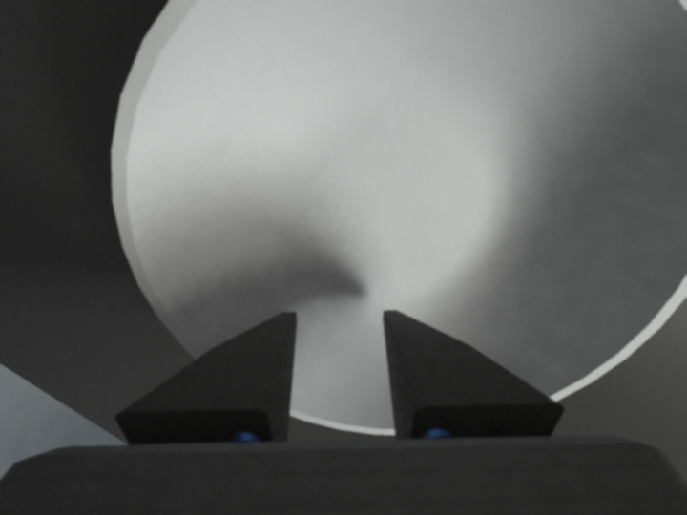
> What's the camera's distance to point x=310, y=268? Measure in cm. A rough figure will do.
The camera is 12 centimetres from point x=310, y=268.
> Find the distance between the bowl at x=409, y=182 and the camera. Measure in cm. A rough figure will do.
Around 10 centimetres.
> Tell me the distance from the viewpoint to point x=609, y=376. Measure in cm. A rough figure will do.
The depth is 14 centimetres.
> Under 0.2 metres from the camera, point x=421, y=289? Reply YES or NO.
YES
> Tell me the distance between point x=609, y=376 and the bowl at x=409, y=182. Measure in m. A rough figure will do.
Around 0.12 metres.
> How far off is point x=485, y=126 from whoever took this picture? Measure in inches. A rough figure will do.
That's 4 inches.
